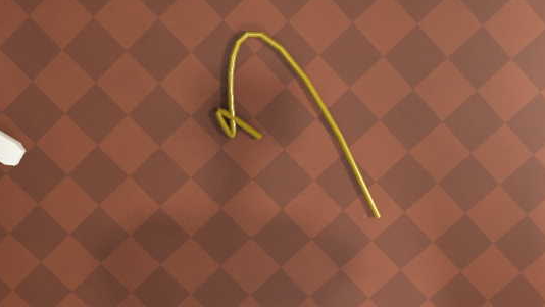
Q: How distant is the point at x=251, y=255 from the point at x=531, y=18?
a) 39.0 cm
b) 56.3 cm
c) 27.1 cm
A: c
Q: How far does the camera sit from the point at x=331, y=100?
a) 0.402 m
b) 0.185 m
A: a
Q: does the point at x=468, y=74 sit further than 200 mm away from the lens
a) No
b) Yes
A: b
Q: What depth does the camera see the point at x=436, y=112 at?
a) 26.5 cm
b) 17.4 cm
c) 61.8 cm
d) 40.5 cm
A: d
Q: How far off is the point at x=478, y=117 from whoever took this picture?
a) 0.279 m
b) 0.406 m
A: b
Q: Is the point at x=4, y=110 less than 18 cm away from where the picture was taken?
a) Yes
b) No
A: b
